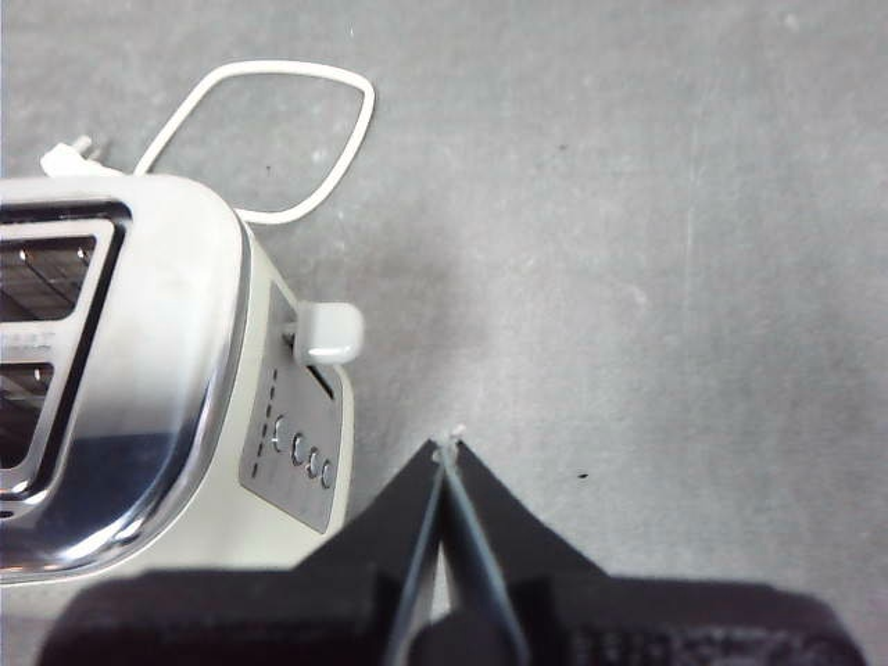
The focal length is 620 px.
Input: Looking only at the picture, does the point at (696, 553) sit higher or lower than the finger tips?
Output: lower
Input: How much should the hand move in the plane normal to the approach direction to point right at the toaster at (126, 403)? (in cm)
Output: 10.5 centimeters left, then 2.2 centimeters down
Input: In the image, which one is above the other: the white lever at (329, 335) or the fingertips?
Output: the white lever at (329, 335)
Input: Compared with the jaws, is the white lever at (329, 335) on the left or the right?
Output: left
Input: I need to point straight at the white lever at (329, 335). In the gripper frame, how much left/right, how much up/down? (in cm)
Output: 5.2 centimeters left, then 2.4 centimeters down
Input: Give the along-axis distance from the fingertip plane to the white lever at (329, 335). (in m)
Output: 0.128 meters
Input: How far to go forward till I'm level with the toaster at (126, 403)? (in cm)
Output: 6.5 centimeters
